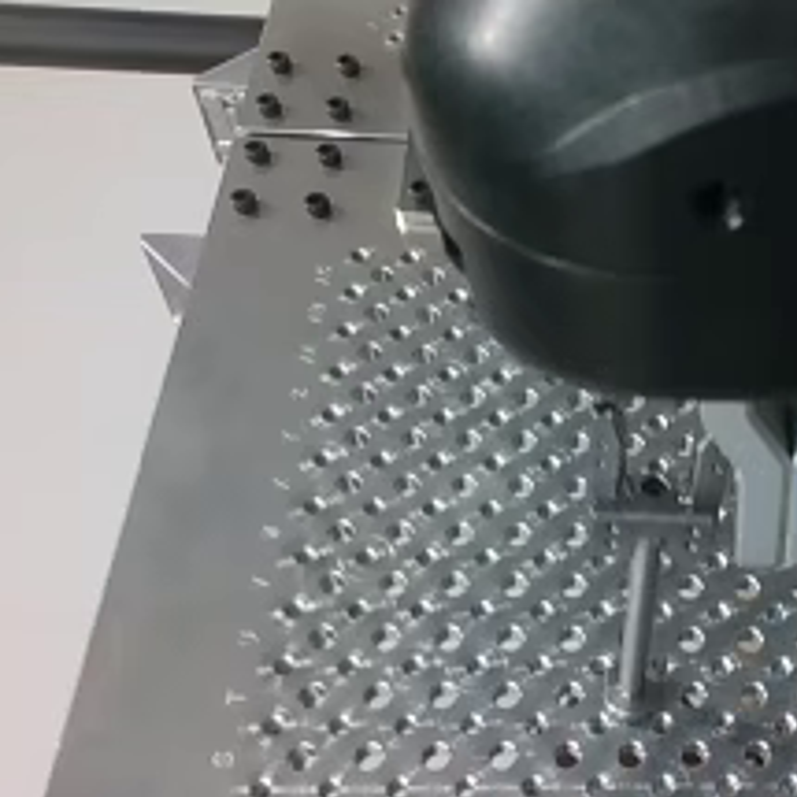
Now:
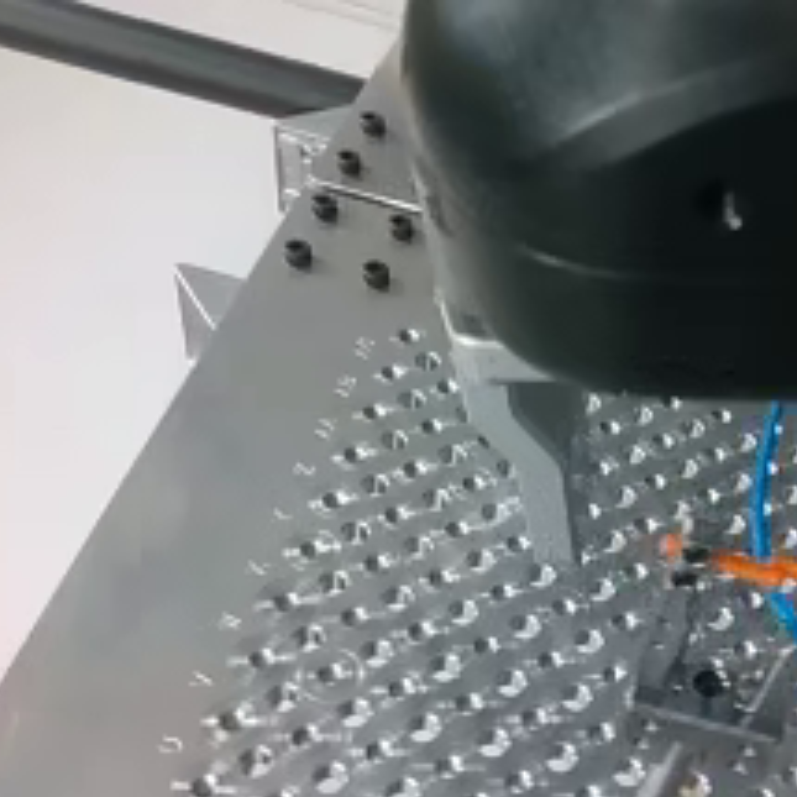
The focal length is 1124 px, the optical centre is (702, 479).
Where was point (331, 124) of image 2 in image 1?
[242, 70]
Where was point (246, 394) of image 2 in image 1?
[232, 338]
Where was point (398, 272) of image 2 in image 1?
[338, 199]
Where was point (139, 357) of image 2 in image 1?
[129, 326]
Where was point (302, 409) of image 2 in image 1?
[283, 341]
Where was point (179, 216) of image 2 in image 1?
[129, 189]
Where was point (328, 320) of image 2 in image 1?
[285, 257]
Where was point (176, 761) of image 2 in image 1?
[255, 651]
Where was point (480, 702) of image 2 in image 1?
[494, 556]
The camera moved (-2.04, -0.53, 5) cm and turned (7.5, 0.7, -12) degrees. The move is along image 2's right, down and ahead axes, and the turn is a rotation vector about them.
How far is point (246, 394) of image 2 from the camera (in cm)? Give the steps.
Match in image 1: (232, 338)
Lens distortion: small
Without the rotation = (232, 338) rotated by (-7.5, -0.7, 12) degrees = (246, 389)
Shift in y = 389 - 394 = -5 px, too small to triangulate
Estimated depth ≈ 38.2 cm
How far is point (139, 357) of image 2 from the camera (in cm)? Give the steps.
Match in image 1: (129, 326)
Lens distortion: small
Without the rotation = (129, 326) rotated by (-7.5, -0.7, 12) degrees = (150, 357)
Shift in x = 150 - 139 = 11 px
Pixels from centre = 150 - 702 = -552 px
Depth = (focal length * move right - pixels from centre * move ahead) / shift = (1124 * (-2.04) - (-552) * 5) / 11 = (-2292.96 - (-2760)) / 11 = 467.04 / 11 = 42.5 cm
